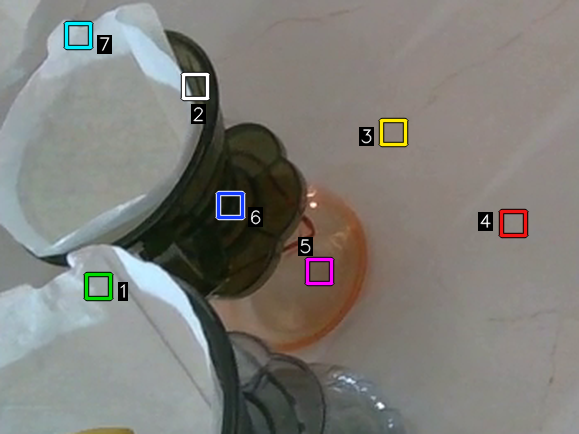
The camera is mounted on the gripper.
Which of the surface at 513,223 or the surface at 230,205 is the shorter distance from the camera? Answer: surface at 230,205
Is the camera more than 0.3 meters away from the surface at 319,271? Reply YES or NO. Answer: YES
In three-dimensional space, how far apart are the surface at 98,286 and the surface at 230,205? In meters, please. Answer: 0.095
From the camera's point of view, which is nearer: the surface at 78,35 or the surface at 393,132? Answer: surface at 78,35
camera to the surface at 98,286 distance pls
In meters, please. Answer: 0.215
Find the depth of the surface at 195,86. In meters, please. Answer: 0.254
